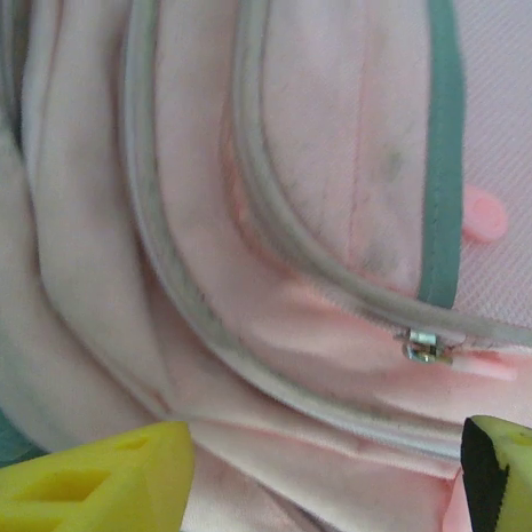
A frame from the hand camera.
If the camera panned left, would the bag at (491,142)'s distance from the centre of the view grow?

Yes.

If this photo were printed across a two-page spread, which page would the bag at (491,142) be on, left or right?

Right.

